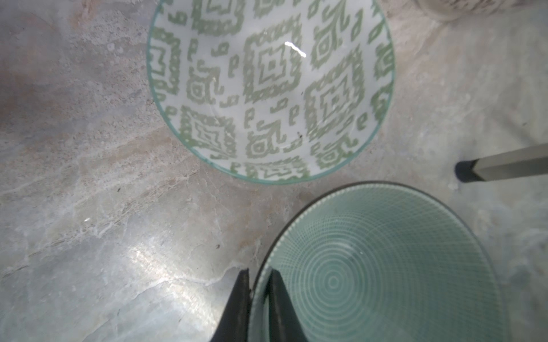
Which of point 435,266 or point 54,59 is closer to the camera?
point 435,266

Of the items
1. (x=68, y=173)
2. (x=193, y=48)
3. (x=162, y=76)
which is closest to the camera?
(x=162, y=76)

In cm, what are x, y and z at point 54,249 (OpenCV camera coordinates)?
(-13.6, 4.9, 12.7)

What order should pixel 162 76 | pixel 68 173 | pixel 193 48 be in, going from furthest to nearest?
pixel 68 173, pixel 193 48, pixel 162 76

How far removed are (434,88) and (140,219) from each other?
0.807ft

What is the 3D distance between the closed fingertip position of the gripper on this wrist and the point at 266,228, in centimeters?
4.4

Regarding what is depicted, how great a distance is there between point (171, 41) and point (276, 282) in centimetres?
11.9

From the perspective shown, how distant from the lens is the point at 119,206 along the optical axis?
132 millimetres

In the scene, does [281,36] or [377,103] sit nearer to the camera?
[377,103]

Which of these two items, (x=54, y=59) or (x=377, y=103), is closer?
(x=377, y=103)

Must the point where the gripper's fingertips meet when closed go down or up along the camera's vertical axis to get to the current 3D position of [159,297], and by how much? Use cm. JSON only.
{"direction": "down", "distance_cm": 2.8}

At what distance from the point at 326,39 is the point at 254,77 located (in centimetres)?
5.2

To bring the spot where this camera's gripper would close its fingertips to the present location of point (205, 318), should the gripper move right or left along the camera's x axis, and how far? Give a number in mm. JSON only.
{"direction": "left", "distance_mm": 34}

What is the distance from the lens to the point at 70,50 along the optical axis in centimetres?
14.4

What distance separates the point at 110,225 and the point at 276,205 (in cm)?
11.4

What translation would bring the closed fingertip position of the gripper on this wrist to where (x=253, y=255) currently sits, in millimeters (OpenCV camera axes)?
(-3, 5, 39)

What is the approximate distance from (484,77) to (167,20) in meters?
0.24

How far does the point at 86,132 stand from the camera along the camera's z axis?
137 millimetres

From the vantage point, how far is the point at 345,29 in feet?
0.37

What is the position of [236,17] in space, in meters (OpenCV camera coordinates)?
(-0.015, -0.093, 0.123)

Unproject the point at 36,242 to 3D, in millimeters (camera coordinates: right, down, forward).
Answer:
(-148, 44, 127)

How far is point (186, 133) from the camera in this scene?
3.43 inches

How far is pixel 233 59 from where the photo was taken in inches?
5.28

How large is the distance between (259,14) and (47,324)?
231 millimetres

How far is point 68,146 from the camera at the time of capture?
0.14 metres

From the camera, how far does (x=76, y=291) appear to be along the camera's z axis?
0.12 m

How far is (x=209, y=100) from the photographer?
0.13m
